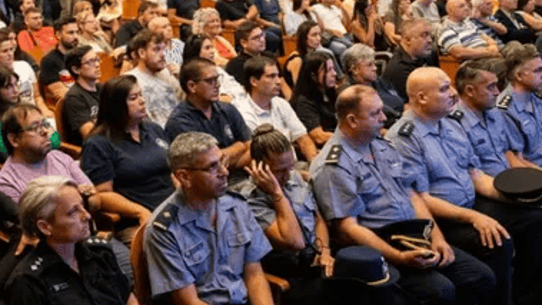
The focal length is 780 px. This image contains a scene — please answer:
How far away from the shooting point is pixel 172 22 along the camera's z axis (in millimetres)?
7834

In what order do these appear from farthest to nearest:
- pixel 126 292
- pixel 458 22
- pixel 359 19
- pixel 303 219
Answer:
pixel 359 19
pixel 458 22
pixel 303 219
pixel 126 292

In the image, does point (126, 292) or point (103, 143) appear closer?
point (126, 292)

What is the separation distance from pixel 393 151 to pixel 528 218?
26.6 inches

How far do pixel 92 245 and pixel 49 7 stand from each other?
8.28m

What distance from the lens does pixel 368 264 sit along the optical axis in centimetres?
261

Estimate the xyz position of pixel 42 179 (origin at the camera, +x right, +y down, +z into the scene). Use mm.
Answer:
(-659, 78, 2243)

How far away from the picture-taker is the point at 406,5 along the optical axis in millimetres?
7842

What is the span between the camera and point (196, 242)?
2478 mm

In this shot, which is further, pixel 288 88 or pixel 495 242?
pixel 288 88

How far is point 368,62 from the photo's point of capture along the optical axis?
459 centimetres

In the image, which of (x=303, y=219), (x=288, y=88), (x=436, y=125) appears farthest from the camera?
(x=288, y=88)

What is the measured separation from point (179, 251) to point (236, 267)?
22 centimetres

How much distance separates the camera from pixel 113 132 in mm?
3340

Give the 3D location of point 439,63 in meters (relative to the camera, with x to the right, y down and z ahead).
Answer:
(1.39, -0.73, 6.47)

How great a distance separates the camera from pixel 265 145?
9.10ft

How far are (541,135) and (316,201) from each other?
1.58 metres

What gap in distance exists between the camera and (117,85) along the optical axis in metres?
3.27

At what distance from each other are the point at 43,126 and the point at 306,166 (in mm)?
1616

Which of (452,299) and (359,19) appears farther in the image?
(359,19)

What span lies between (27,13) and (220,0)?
2.60 meters

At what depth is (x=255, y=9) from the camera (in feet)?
26.8

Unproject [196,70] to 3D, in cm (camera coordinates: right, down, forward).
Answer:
(-34, -38, 362)
